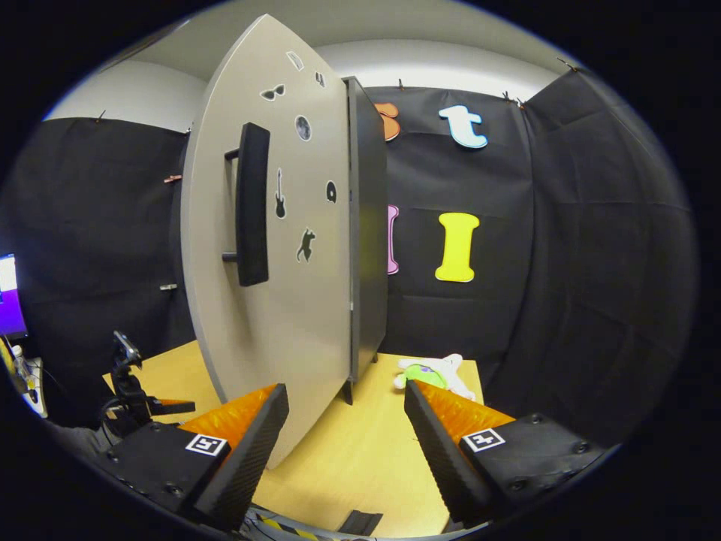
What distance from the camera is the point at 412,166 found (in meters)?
0.850

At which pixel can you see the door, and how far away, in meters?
(303, 315), 0.312 meters

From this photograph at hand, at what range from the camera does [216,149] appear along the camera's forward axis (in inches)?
5.90

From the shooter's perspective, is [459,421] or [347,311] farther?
[347,311]

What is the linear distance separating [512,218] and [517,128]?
19.51 inches

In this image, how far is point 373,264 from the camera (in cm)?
58.3

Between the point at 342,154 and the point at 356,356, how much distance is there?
482 millimetres

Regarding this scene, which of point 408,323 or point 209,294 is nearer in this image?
point 209,294

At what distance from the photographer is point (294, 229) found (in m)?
0.281

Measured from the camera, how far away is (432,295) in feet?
3.042

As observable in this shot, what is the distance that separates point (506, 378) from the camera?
84.6cm

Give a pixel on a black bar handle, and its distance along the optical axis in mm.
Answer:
(252, 204), 165 mm

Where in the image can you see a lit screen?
(3, 294)

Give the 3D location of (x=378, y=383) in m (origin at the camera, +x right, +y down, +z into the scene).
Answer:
(0.061, 0.389, 0.660)

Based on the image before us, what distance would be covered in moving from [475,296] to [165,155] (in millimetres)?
1836

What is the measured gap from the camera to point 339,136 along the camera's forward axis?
1.286ft

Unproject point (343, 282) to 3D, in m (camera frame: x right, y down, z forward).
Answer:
(-0.032, 0.025, 0.452)

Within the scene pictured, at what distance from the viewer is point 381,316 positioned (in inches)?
27.24

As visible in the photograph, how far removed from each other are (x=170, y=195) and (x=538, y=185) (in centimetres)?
180.2

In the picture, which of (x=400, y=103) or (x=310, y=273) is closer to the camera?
(x=310, y=273)
